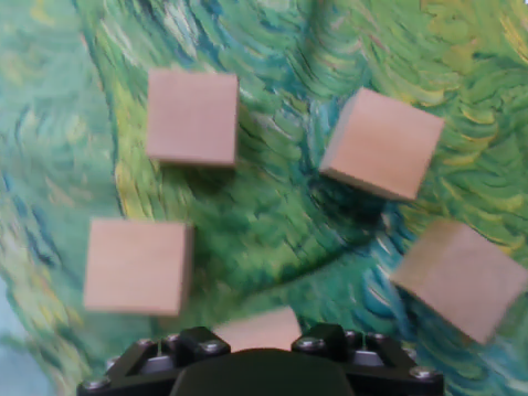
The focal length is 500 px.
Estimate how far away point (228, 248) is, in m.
0.377
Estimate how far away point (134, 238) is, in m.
0.321
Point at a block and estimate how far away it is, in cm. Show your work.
Pixel: (456, 270)
Opposite edges: (416, 243), (507, 309)
Span in the image = sqrt((507 - 416)^2 + (309 - 243)^2) = 112 px
Actual span: about 7.4 cm
Distance from the camera = focal length * actual span / span in the image = 500 * 7.4 / 112 = 33.0 cm
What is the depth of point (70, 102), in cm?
37.6
